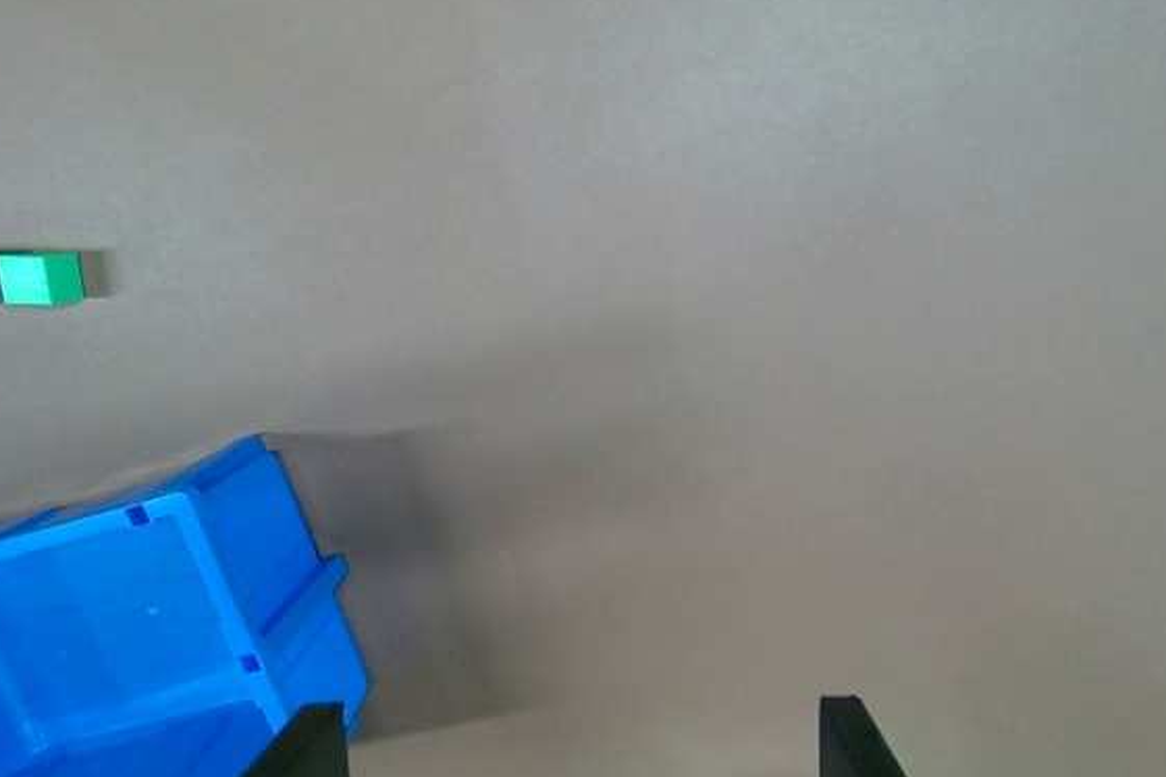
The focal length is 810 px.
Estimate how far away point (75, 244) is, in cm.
60.4
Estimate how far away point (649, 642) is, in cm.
68.4
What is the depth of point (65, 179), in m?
0.590
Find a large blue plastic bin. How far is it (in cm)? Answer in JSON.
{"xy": [154, 626], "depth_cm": 69.1}
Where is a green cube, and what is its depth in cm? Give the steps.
Position in the image: (34, 277)
Opposite edges: (40, 252), (40, 304)
Size in the image = 304 − 252 = 52 px
Real size ≈ 3.7 cm
Depth = focal length × real size ÷ size in the image = 810 × 3.7 ÷ 52 = 57.6 cm
